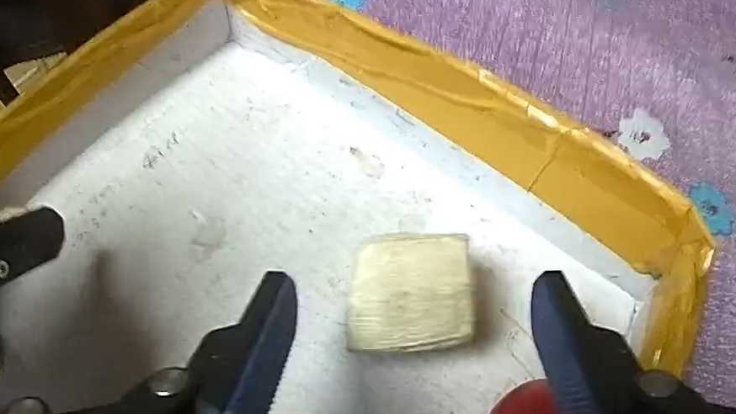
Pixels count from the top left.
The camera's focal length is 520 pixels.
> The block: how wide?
Roughly 35 mm.
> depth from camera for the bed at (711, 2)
Close to 253 mm.
